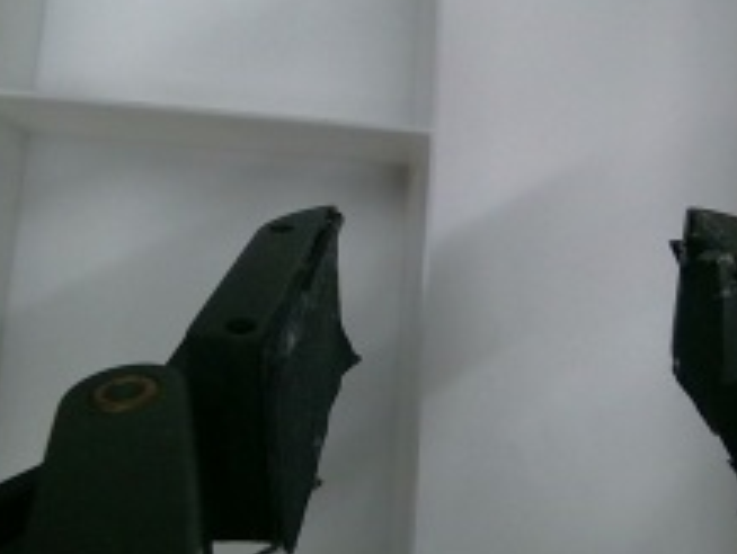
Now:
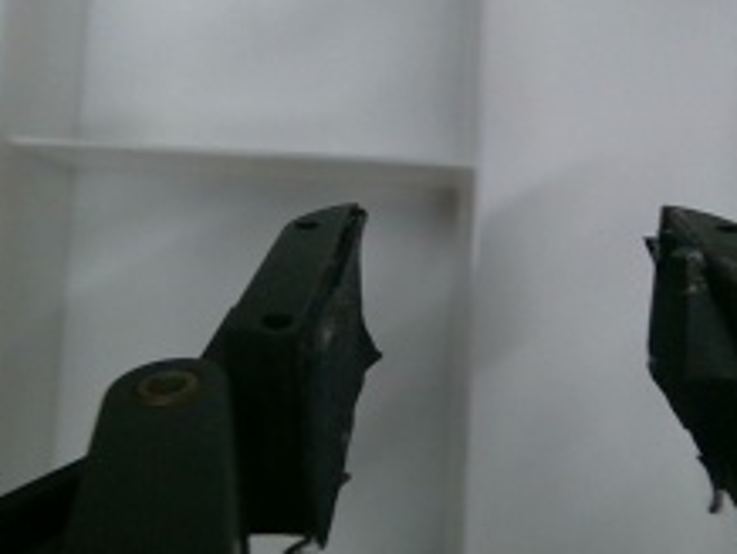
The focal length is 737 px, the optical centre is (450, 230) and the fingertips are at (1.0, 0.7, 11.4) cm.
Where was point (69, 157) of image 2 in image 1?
[25, 115]
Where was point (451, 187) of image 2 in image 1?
[405, 162]
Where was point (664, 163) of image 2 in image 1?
[611, 156]
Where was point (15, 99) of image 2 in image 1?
out of view
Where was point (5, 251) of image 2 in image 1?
out of view
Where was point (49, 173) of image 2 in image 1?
[3, 132]
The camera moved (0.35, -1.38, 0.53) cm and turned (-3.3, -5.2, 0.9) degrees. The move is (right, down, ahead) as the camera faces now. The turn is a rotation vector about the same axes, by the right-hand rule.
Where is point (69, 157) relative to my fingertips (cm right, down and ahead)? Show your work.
In image 1: (25, 115)
Lens distortion: small
Corrected for the turn = (25, 115) rotated by (3.3, 5.2, -0.9) degrees = (104, 83)
Disparity in y = 83 - 157 = -74 px
Pixels from centre = 83 - 230 = -147 px
Depth = (focal length · move down - pixels from centre · move ahead) / disparity = (737 · (-1.38) - (-147) · 0.53) / (-74) = (-1017.06 - (-77.91)) / (-74) = -939.15 / (-74) = 12.7 cm
Right of the camera = (x - centre x) · depth / focal length = (69 - 450) · 12.7 / 737 = -6.6 cm
Down from the camera = (y - centre y) · depth / focal length = (157 - 230) · 12.7 / 737 = -1.3 cm
From the fingertips = (right, down, depth) - fingertips = (-6.6, -1.3, 12.7) - (1.0, 0.7, 11.4) = (-7.6, -2.0, 1.3) cm
Between the fingers? no
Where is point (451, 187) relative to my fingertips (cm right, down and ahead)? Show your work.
In image 1: (405, 162)
Lens distortion: small
Corrected for the turn = (405, 162) rotated by (3.3, 5.2, -0.9) degrees = (470, 119)
Disparity in y = 119 - 187 = -68 px
Pixels from centre = 119 - 230 = -111 px
Depth = (focal length · move down - pixels from centre · move ahead) / disparity = (737 · (-1.38) - (-111) · 0.53) / (-68) = (-1017.06 - (-58.83)) / (-68) = -958.23 / (-68) = 14.1 cm
Right of the camera = (x - centre x) · depth / focal length = (451 - 450) · 14.1 / 737 = 0.0 cm
Down from the camera = (y - centre y) · depth / focal length = (187 - 230) · 14.1 / 737 = -0.8 cm
From the fingertips = (right, down, depth) - fingertips = (0.0, -0.8, 14.1) - (1.0, 0.7, 11.4) = (-1.0, -1.5, 2.7) cm
Between the fingers? no
